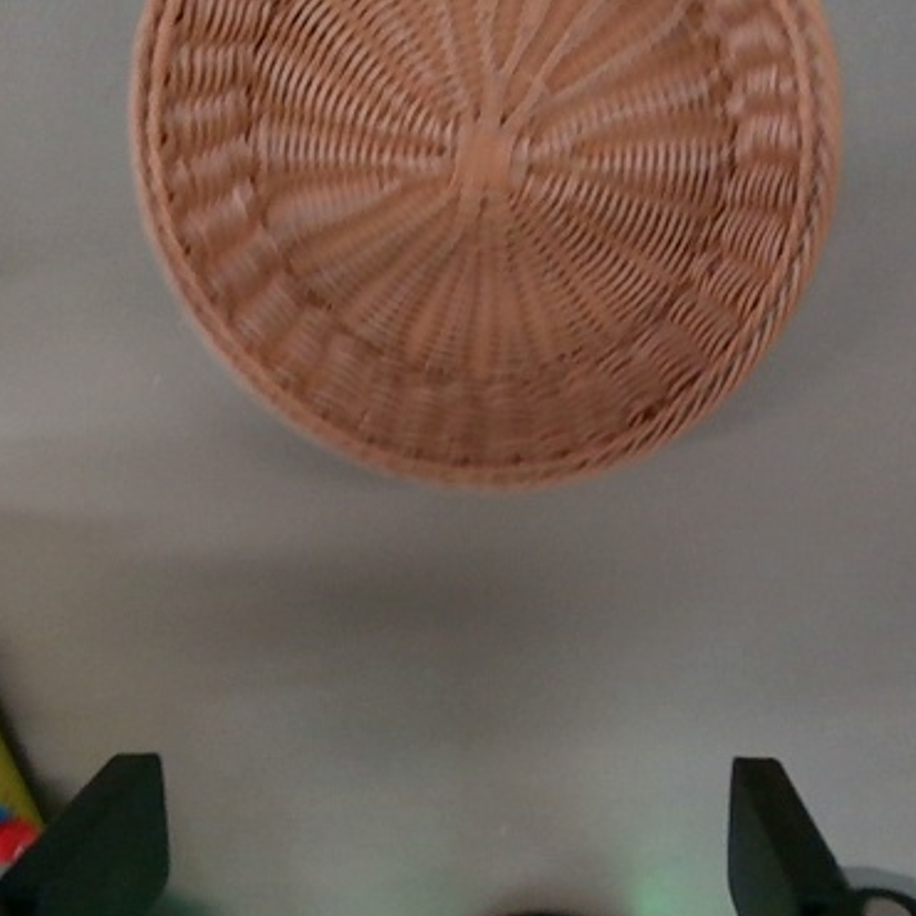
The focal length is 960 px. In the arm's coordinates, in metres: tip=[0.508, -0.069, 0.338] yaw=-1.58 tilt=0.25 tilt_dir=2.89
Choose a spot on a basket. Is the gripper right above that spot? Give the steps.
Basket: pixel (488, 122)
Going straight down, the gripper lands at: (536, 302)
Gap right in the picture ≈ -0.021 m
Gap up in the picture ≈ 0.083 m
Picture right, in the arm's axes = (cos(yaw), sin(yaw)) = (cos(-1.58), sin(-1.58)) = (-0.009, -1.000)
Picture up, in the arm's axes = (-sin(yaw), cos(yaw)) = (1.000, -0.009)
Move = gap right × picture right + gap up × picture up = -0.021 × (-0.009, -1.000) + 0.083 × (1.000, -0.009) = (0.083, 0.020) m
Target = tip + move = (0.508, -0.069) + (0.083, 0.020) = (0.591, -0.049) m
Distance to move = √(0.083² + 0.020²) = 0.085 m
Lined up (within 0.02 m)? 0.085 ≥ 0.02, so no
